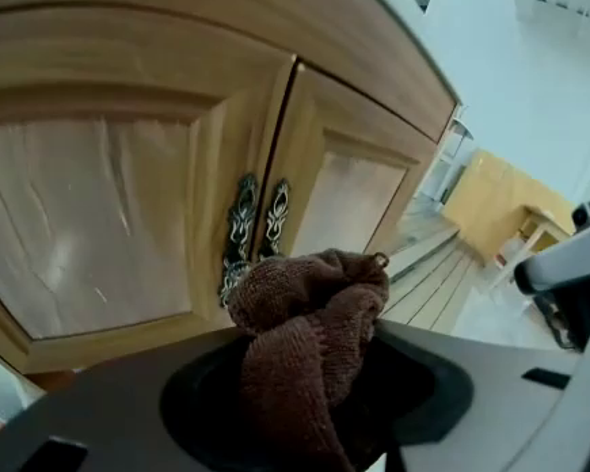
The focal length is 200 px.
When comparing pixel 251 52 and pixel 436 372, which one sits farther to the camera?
pixel 251 52

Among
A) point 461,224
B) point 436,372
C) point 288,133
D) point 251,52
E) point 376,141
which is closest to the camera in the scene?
point 436,372

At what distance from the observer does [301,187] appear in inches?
6.14

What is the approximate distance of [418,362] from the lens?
0.063 meters

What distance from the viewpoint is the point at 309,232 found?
202 millimetres

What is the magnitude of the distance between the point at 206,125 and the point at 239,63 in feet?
0.115

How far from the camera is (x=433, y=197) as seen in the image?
1.926 metres

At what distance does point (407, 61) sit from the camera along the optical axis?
0.390ft

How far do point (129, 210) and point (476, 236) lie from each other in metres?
2.384

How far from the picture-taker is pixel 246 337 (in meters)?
0.097

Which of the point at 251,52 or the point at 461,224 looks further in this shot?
the point at 461,224

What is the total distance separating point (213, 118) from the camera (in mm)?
92

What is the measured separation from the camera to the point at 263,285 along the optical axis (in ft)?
0.291

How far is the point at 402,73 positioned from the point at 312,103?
92 millimetres

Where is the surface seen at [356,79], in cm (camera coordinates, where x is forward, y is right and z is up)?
(11.4, 4.0, 10.7)

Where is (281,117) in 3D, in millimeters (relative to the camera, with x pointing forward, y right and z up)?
(110, -9, 70)

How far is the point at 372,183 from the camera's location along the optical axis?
208 millimetres

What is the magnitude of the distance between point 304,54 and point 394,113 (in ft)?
0.353

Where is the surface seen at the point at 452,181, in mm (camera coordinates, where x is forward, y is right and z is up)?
(1788, 1671, 570)

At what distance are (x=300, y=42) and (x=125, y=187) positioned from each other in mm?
120

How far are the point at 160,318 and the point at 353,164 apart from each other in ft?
0.710

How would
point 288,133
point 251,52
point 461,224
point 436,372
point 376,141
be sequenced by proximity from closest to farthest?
point 436,372 → point 251,52 → point 288,133 → point 376,141 → point 461,224
